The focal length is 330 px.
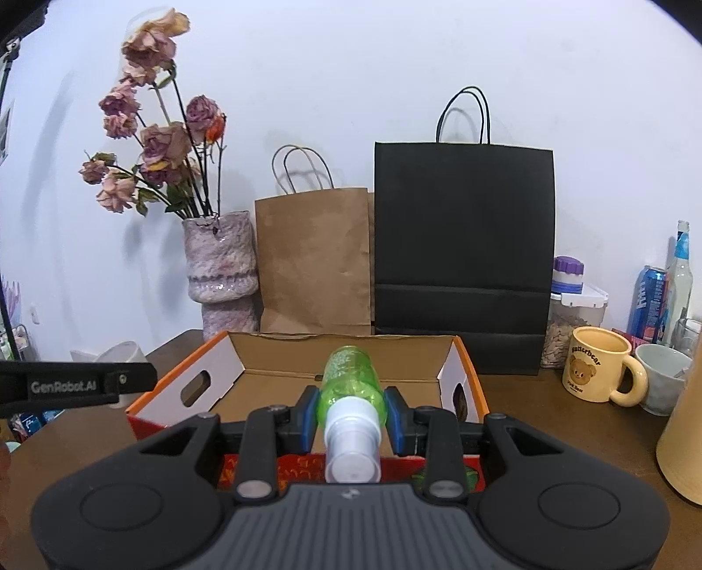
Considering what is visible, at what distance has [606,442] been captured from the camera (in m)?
0.270

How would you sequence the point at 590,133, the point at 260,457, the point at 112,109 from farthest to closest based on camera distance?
the point at 590,133 > the point at 112,109 > the point at 260,457

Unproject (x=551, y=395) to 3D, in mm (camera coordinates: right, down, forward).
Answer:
(272, 108, 378)

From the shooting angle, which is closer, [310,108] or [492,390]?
[492,390]

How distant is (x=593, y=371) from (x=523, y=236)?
20.5cm

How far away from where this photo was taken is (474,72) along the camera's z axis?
409 millimetres

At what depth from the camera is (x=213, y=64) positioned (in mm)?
491

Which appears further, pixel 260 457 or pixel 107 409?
pixel 107 409

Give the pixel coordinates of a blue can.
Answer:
(650, 303)

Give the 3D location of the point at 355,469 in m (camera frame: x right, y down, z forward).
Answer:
(0.001, 0.047, 0.093)

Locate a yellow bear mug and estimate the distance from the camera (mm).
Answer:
(601, 373), 329 mm

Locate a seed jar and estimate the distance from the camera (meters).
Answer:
[571, 320], 0.409 meters

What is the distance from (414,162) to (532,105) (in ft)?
0.884

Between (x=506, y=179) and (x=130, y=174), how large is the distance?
1.967 ft

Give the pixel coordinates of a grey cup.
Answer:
(663,382)

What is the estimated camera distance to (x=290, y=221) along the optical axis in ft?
1.705

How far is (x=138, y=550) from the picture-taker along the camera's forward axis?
0.033 metres

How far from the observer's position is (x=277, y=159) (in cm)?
53.9

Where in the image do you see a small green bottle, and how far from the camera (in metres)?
(351,379), 0.133 metres

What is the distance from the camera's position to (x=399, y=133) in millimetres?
480

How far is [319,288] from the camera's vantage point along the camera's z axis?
1.711ft

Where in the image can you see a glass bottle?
(680, 281)

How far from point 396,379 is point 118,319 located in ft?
2.724
